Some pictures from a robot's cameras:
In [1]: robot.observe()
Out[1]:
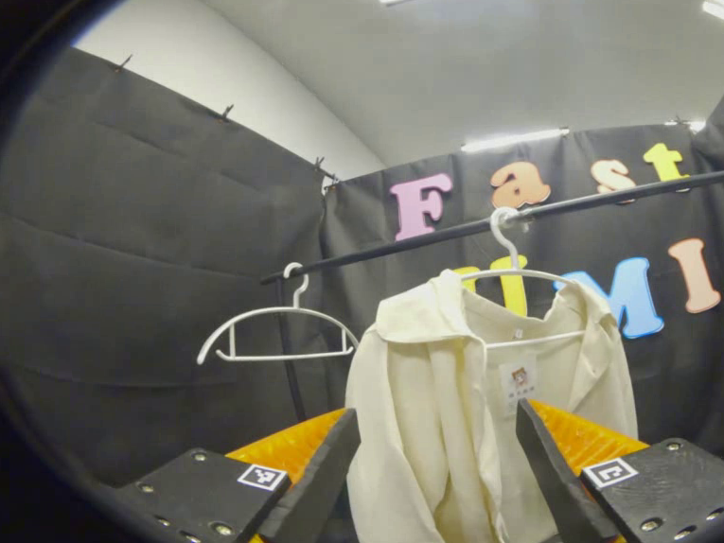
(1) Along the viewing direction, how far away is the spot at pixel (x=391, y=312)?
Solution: 32 cm, roughly.
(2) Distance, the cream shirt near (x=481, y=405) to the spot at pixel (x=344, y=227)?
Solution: 130 cm or so.
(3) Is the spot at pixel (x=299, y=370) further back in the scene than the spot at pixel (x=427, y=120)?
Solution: No.
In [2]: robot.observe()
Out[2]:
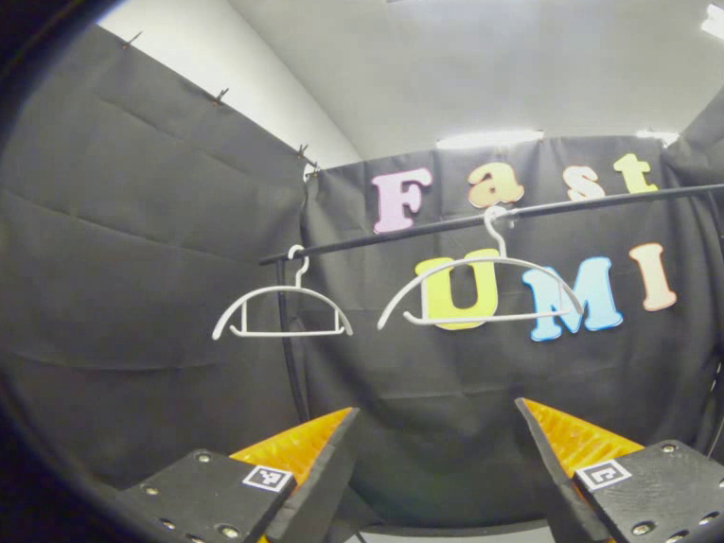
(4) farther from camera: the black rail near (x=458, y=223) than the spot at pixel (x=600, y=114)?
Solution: No.
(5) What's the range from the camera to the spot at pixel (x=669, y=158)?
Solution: Somewhere near 69 cm.
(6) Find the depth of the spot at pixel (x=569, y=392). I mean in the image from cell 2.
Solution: That's 80 cm.
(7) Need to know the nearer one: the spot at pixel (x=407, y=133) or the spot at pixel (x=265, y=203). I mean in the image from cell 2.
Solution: Looks like the spot at pixel (x=265, y=203).
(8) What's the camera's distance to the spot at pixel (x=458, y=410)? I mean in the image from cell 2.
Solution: Approximately 93 cm.
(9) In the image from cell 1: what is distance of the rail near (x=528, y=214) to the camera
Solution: I'd estimate 37 cm.
